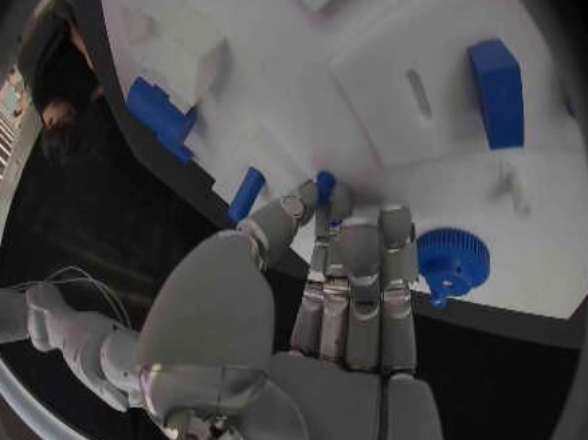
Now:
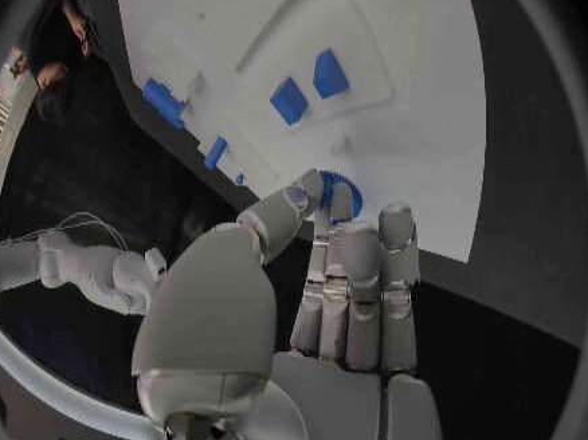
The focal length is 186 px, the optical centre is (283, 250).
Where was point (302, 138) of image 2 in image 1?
[436, 176]
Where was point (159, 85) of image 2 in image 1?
[151, 87]
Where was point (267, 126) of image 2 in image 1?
[368, 147]
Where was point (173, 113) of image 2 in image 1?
[175, 136]
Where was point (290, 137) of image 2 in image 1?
[409, 172]
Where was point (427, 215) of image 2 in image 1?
[556, 283]
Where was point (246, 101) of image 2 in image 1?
[331, 88]
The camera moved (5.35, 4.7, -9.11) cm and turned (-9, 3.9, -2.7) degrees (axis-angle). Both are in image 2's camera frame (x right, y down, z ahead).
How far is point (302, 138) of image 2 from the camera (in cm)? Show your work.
Same point in image 1: (436, 176)
Lens distortion: too large to triangulate
Estimated depth ~ 16.0 cm
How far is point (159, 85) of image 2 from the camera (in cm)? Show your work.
Same point in image 1: (151, 87)
Lens distortion: too large to triangulate
Estimated depth ~ 17.2 cm
